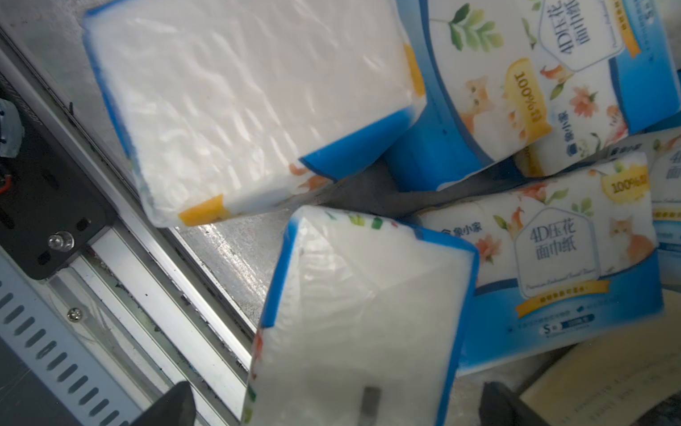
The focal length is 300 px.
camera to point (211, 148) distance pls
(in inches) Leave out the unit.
3.6
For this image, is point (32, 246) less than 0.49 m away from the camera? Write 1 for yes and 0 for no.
1
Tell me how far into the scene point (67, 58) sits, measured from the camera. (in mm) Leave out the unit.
217
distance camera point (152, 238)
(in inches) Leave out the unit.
8.7
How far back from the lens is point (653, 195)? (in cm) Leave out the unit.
17.8
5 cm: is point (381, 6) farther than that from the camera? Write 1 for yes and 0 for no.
1
